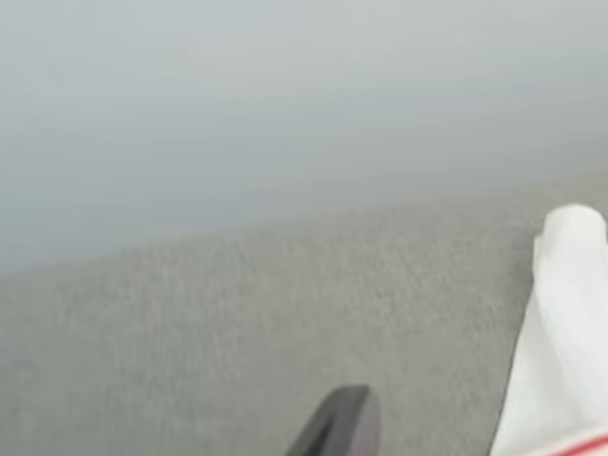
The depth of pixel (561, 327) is 0.31 meters.
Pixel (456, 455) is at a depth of 0.29 meters.
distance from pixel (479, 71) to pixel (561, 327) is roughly 0.24 meters
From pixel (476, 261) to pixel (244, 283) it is 0.10 meters.
